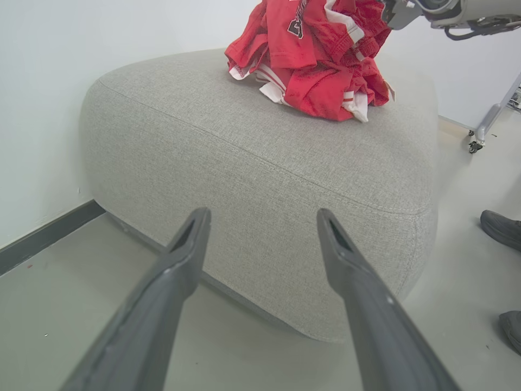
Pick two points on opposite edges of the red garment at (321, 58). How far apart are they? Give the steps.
True size ≈ 20.7 cm
Edge pixels: (227, 56), (373, 60)
Size in the image = √((373 − 227)² + (60 − 56)²) = 146 px
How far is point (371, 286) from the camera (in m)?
0.09
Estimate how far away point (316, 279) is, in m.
0.33
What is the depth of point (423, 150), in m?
0.39
